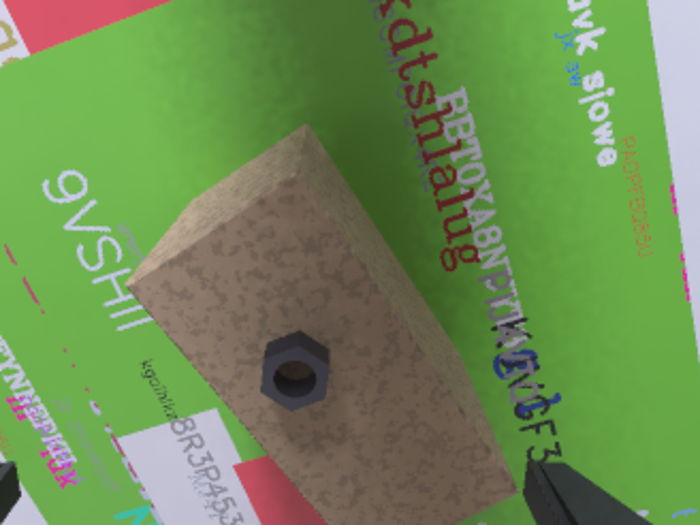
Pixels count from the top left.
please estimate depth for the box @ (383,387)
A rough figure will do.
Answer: 16 cm
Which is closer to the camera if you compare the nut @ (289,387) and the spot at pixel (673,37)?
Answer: the nut @ (289,387)
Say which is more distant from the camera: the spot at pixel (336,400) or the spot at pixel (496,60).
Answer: the spot at pixel (496,60)
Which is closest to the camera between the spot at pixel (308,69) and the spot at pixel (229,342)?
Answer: the spot at pixel (229,342)
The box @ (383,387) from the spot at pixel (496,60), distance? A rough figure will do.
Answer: 12 cm
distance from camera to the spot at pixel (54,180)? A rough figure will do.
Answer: 22 cm
